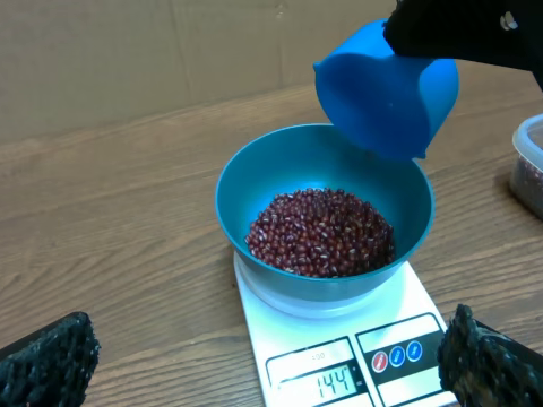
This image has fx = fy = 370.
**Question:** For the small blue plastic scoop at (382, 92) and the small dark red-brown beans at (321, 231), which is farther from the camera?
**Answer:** The small dark red-brown beans is farther.

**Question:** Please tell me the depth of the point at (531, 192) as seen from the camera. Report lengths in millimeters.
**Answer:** Roughly 376 mm from the viewpoint.

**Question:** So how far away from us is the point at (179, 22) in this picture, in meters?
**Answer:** It's 0.501 m away.

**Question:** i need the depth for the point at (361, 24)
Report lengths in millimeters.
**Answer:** 570 mm from the camera.

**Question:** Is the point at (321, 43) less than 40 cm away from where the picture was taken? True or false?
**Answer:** False.

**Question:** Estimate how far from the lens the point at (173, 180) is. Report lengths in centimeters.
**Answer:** The camera is 46.2 cm from the point at (173, 180).

